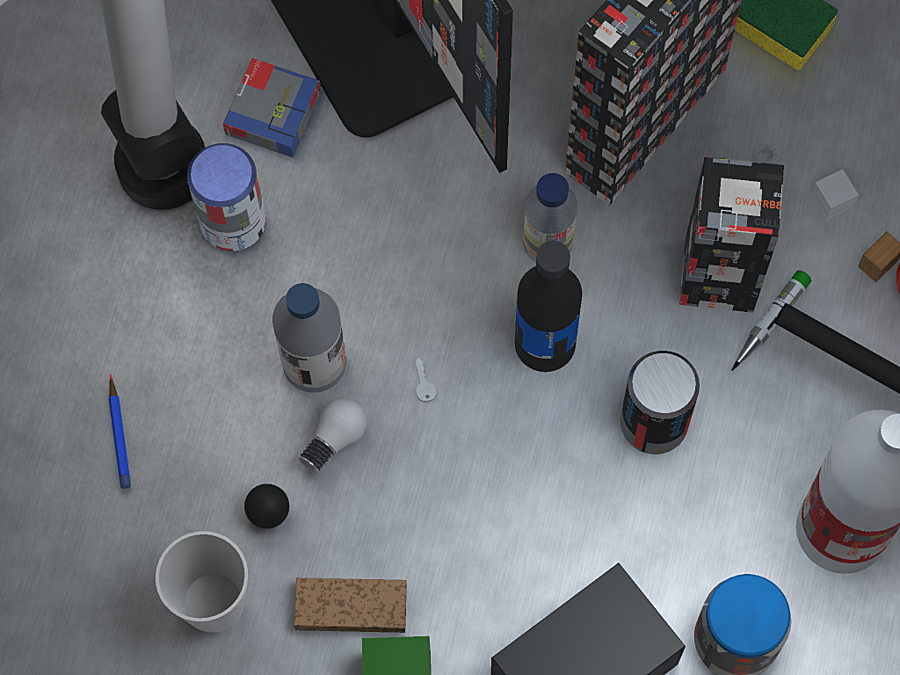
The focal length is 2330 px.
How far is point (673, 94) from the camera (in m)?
2.255
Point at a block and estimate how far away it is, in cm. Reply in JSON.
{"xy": [881, 257], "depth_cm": 227.7}
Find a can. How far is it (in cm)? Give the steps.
Location: (227, 196)
Endpoints: (194, 205), (259, 189)
Apparent size = sqrt((259 - 194)^2 + (205 - 189)^2) = 67 px
Physical size ≈ 6.4 cm
Depth = focal length * physical size / apparent size = 2330 * 6.4 / 67 = 222.6 cm
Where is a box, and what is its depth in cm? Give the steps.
Location: (272, 107)
Endpoints: (256, 144), (288, 70)
Apparent size = sqrt((288 - 256)^2 + (144 - 70)^2) = 81 px
Physical size ≈ 8.4 cm
Depth = focal length * physical size / apparent size = 2330 * 8.4 / 81 = 241.6 cm
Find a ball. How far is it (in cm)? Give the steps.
Location: (266, 506)
Endpoints: (266, 483), (266, 528)
Apparent size = 528 - 483 = 45 px
Physical size ≈ 4.2 cm
Depth = focal length * physical size / apparent size = 2330 * 4.2 / 45 = 217.5 cm
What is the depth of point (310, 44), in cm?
238.7
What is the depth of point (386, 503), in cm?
223.4
